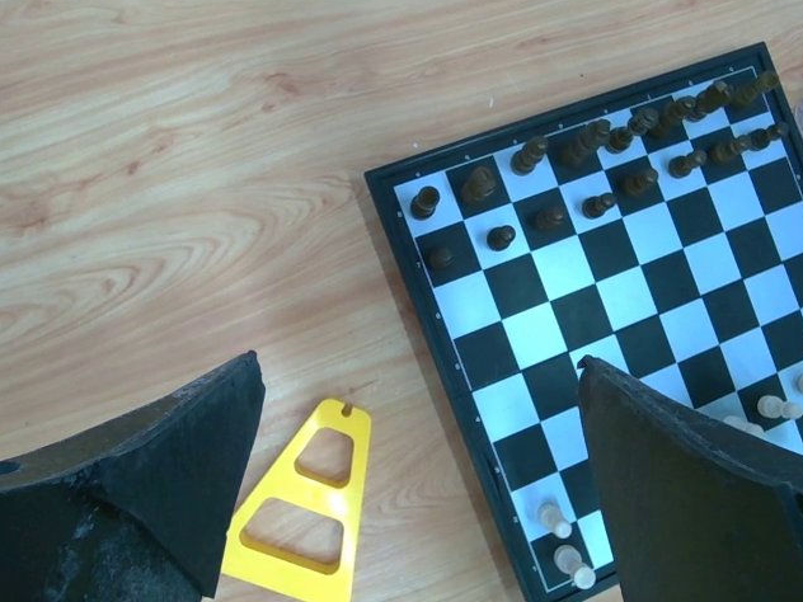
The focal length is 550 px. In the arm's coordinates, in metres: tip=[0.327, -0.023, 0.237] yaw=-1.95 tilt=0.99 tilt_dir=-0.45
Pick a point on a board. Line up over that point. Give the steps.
Board: at (694, 287)
Going straight down, the gripper lands at: (384, 358)
Offset right in the image ≈ 0.216 m
Offset up in the image ≈ 0.052 m
Image right, in the arm's axes = (cos(yaw), sin(yaw)) = (cos(-1.95), sin(-1.95)) = (-0.370, -0.929)
Image up, in the arm's axes = (-sin(yaw), cos(yaw)) = (0.929, -0.370)
Move = offset right * image right + offset up * image up = 0.216 * (-0.370, -0.929) + 0.052 * (0.929, -0.370) = (-0.032, -0.220) m
Target = tip + move = (0.327, -0.023) + (-0.032, -0.220) = (0.295, -0.243) m
Distance to move = sqrt((-0.032)^2 + (-0.220)^2) = 0.222 m
Lined up to begin with (within 0.02 m)? 0.222 >= 0.02, so no
